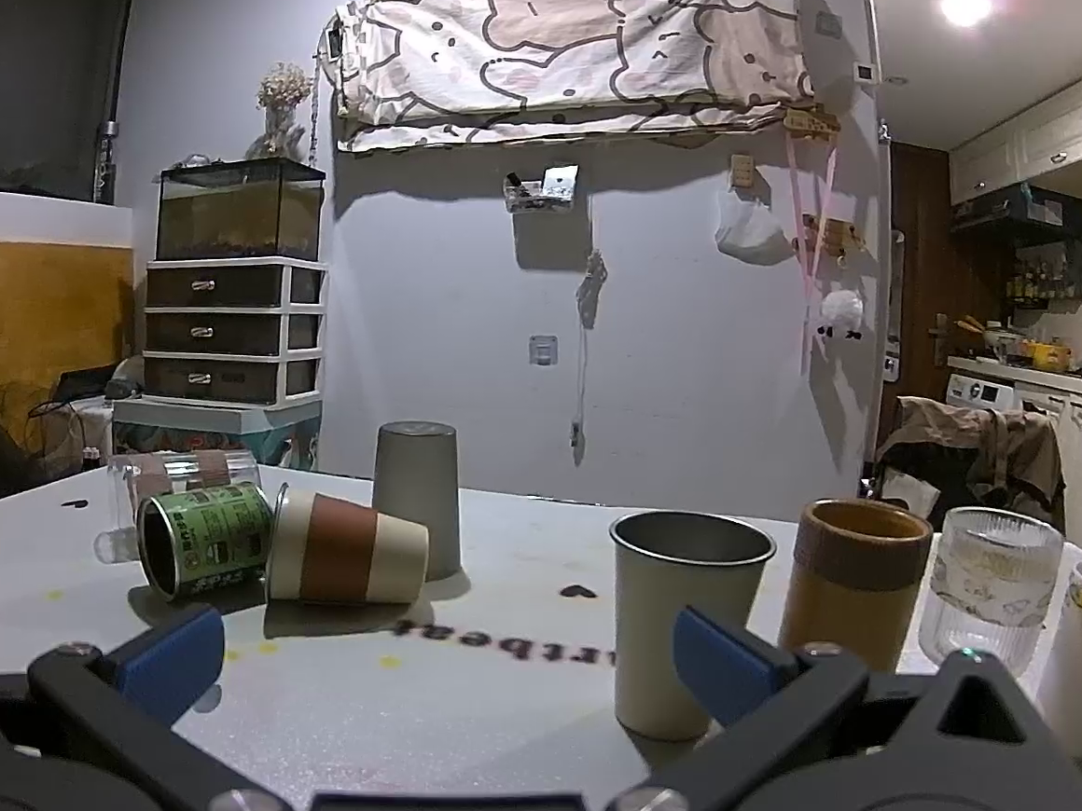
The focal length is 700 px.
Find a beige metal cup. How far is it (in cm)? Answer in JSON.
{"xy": [338, 549], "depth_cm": 44.3}
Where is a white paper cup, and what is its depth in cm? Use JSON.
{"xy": [721, 574], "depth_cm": 28.9}
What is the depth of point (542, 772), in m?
0.297
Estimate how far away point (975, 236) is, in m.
2.607
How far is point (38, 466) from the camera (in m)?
1.053
